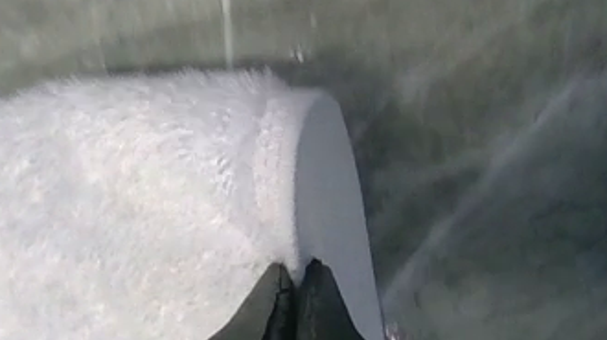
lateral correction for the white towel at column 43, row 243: 7 centimeters to the left
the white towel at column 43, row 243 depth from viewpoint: 19 centimeters
